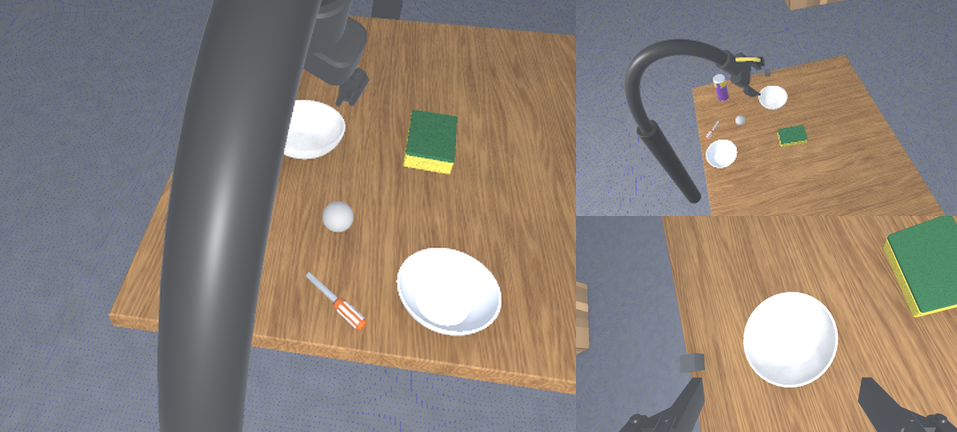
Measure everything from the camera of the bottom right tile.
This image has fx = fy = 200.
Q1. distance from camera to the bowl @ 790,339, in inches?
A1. 12.1 inches

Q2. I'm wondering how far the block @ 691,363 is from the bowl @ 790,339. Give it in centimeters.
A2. 16.3 centimeters

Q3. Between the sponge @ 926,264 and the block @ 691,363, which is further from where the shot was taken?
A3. The block

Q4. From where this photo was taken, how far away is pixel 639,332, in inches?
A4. 62.4 inches

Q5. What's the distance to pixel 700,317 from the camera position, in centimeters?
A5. 37.1 centimeters

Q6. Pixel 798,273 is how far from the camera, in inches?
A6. 13.0 inches

